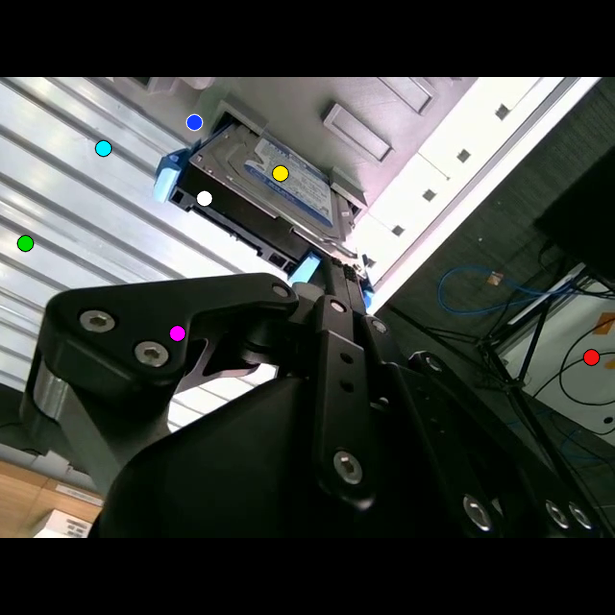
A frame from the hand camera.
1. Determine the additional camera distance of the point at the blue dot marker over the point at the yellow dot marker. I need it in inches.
2.6 inches
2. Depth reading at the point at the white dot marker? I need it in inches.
6.8 inches
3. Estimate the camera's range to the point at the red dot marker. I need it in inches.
52.6 inches
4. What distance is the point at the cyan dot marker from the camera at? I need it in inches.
12.1 inches
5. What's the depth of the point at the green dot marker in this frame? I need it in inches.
13.9 inches
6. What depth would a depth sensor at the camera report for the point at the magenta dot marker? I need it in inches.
3.2 inches
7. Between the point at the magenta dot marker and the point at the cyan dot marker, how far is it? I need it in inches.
11.7 inches
